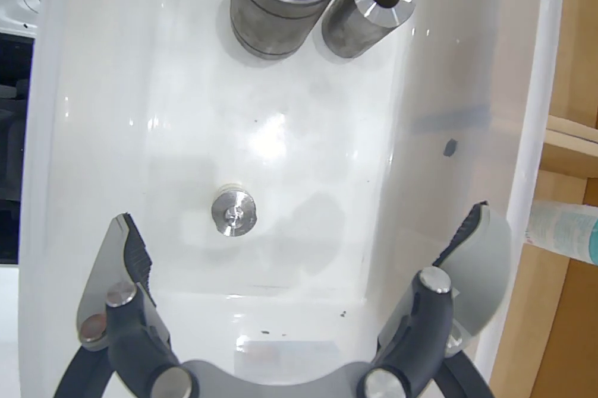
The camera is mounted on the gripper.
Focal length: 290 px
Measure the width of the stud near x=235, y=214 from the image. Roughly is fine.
1 inch

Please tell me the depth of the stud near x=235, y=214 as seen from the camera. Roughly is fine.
6 inches

